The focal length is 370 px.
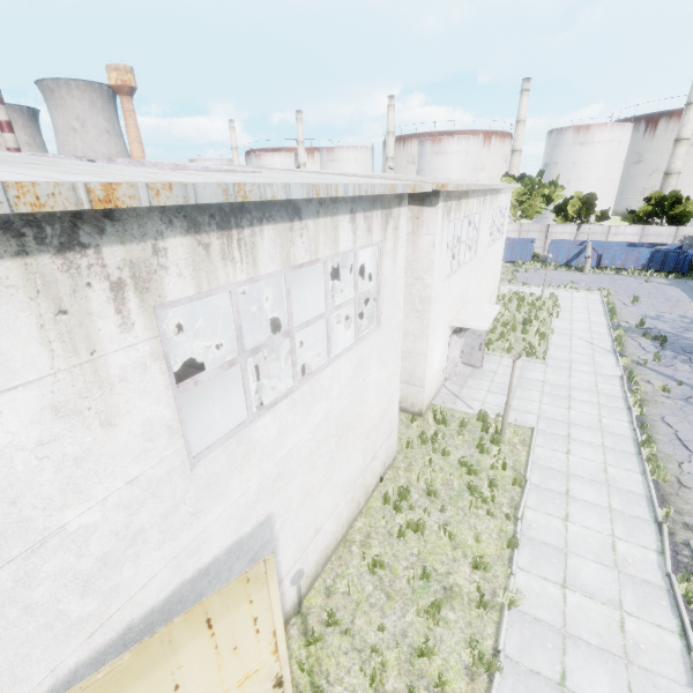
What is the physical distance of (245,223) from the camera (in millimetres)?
4551

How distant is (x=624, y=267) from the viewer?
36.8 m

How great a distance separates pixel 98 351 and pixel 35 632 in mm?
2541

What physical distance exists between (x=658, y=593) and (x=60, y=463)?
11115 millimetres

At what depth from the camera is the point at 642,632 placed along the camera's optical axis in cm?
722

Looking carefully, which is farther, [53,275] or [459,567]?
[459,567]

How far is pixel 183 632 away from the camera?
3.93 m

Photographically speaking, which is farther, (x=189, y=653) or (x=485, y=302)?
(x=485, y=302)

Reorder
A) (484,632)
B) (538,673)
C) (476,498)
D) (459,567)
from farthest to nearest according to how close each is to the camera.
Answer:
(476,498) → (459,567) → (484,632) → (538,673)

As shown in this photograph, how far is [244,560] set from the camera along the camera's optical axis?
5.76m

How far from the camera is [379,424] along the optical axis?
10.0m

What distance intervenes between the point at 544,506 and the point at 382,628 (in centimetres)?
561

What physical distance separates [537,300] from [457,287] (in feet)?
51.6

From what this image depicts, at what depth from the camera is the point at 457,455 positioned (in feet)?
39.5

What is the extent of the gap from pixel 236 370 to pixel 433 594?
32.0 feet

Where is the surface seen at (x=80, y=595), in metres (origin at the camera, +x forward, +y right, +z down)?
(3.54, -2.57, 2.40)

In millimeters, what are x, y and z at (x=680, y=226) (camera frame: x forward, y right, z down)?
(39123, 35047, -12543)

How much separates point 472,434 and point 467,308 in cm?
594

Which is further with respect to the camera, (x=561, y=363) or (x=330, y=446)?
(x=561, y=363)

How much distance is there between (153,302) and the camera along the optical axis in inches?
144

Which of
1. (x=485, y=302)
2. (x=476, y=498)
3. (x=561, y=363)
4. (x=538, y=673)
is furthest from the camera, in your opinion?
(x=485, y=302)

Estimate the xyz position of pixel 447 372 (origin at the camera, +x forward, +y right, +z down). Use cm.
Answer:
(1637, 446, 114)

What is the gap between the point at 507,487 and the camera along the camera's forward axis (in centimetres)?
1073
